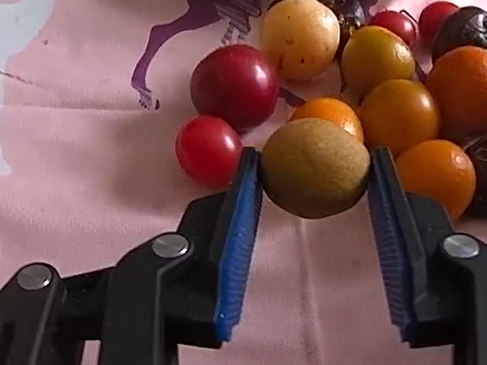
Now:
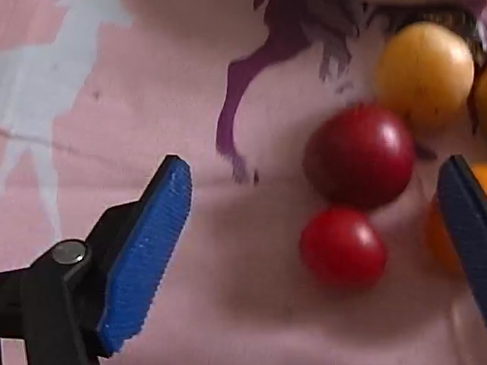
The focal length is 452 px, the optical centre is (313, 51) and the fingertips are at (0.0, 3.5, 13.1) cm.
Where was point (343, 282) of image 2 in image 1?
[206, 174]
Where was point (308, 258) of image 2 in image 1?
[179, 153]
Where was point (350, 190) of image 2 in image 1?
[222, 108]
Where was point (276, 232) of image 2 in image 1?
[164, 142]
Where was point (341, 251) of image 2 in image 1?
[206, 149]
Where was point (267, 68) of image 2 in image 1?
[182, 32]
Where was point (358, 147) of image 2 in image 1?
[229, 71]
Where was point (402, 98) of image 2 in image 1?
[275, 48]
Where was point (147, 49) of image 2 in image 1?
[91, 12]
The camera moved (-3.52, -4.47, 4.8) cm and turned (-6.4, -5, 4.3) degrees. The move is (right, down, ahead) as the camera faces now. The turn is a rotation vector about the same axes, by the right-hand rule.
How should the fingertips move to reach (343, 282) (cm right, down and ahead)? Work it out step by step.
Same point in image 1: (206, 174)
Lens distortion: too large to triangulate
Depth: about 13.6 cm
Right of the camera: about 1.0 cm
Down from the camera: about 7.7 cm
From the fingertips = (right, down, depth) - fingertips = (1.0, 7.7, 13.6) - (0.0, 3.5, 13.1) = (1.0, 4.2, 0.5) cm
Between the fingers? no
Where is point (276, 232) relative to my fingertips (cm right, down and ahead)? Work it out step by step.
Same point in image 1: (164, 142)
Lens distortion: significant, but it mostly cancels in the depth
Without the rotation = (164, 142) rotated by (6.4, 5, -4.3) degrees = (214, 98)
Parallax in y = 98 - 232 = -134 px
Pixels from centre = 98 - 51 = 47 px
Depth = (focal length * move down - pixels from centre * move ahead) / parallax = (452 * (-4.47) - 47 * 4.8) / (-134) = (-2020.44 - 225.6) / (-134) = -2246.04 / (-134) = 16.8 cm
Right of the camera: about -1.5 cm
Down from the camera: about 7.2 cm
From the fingertips = (right, down, depth) - fingertips = (-1.5, 7.2, 16.8) - (0.0, 3.5, 13.1) = (-1.5, 3.7, 3.7) cm
Between the fingers? no
